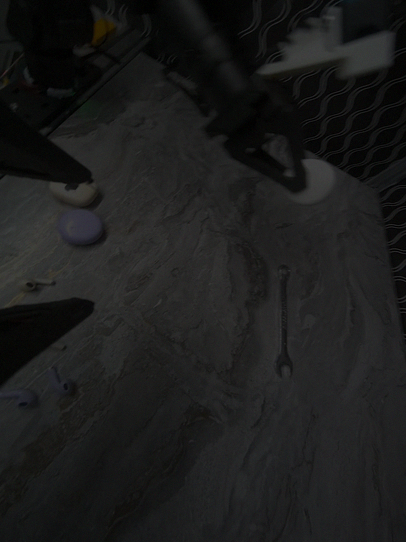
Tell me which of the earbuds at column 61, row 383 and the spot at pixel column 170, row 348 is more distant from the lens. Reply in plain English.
Probably the spot at pixel column 170, row 348.
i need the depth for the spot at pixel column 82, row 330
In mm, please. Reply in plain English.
280 millimeters.
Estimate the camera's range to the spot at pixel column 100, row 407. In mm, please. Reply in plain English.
That's 267 millimeters.
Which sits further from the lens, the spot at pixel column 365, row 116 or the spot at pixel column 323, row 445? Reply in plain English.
I'd go with the spot at pixel column 365, row 116.
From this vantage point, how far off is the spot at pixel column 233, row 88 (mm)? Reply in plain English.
173 millimeters or so.
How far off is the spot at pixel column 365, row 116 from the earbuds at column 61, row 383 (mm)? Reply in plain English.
Roughly 790 millimeters.
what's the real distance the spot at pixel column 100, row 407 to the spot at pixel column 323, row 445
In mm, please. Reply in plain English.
288 millimeters or so.
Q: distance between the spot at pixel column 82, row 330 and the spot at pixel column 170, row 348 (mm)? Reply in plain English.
About 101 millimeters.
